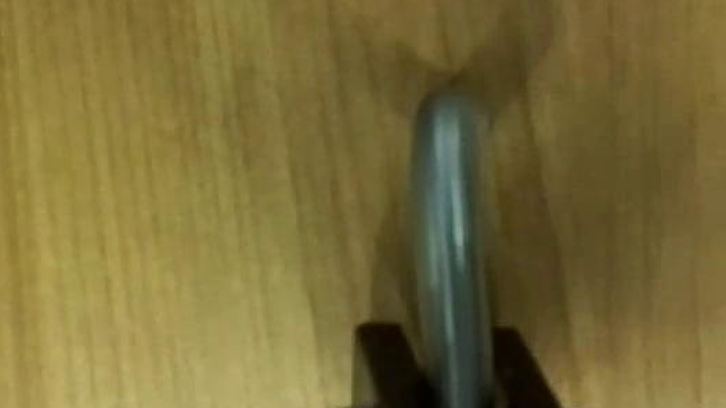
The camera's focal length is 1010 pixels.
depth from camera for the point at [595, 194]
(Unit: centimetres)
17.5 cm or so.
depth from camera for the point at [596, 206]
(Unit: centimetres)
17.5 cm or so.
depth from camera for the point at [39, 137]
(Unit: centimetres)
18.8 cm or so.
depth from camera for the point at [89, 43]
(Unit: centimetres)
18.4 cm or so.
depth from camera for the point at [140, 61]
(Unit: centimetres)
18.3 cm or so.
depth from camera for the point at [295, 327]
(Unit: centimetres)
18.5 cm or so.
